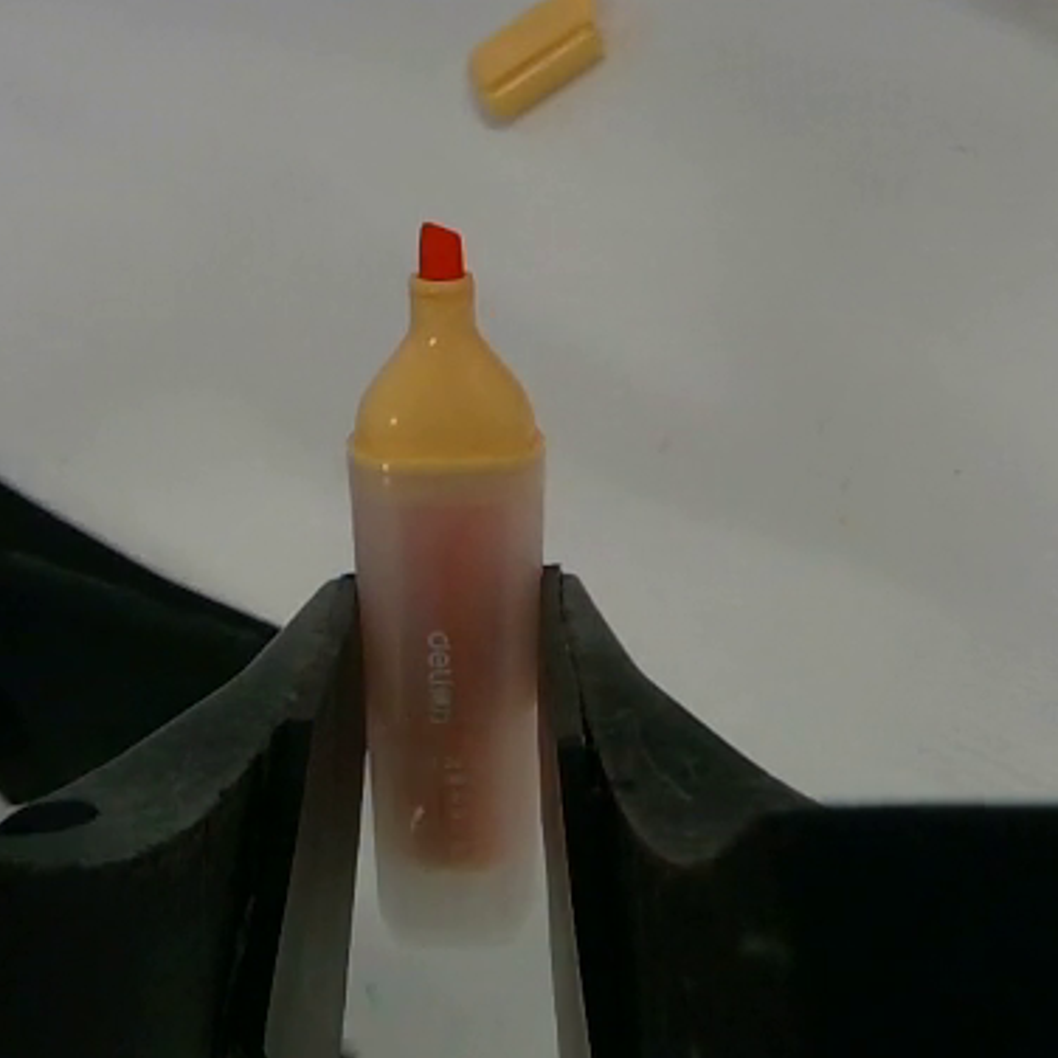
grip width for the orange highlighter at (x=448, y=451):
0.9 inches
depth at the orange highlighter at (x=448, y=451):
5.0 inches
